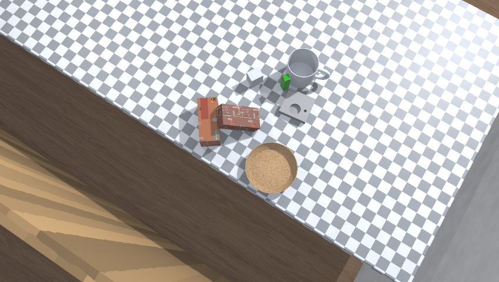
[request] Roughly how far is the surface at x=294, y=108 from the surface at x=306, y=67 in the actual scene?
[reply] ~12 centimetres.
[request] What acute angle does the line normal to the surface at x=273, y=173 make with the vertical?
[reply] ~0°.
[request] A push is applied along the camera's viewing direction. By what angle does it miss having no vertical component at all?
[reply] ~75°.
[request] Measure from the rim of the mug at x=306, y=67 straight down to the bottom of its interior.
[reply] ~8 centimetres.
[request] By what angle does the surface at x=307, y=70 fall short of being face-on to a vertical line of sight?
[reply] ~0°.
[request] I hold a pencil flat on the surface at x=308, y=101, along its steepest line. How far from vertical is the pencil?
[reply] ~90°.
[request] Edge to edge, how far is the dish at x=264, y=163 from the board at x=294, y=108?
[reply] ~8 centimetres.
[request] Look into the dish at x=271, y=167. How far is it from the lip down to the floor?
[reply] ~2 centimetres.
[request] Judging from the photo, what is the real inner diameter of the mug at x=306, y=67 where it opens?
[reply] ~8 centimetres.
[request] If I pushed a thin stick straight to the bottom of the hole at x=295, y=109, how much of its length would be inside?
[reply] ~1 centimetre.
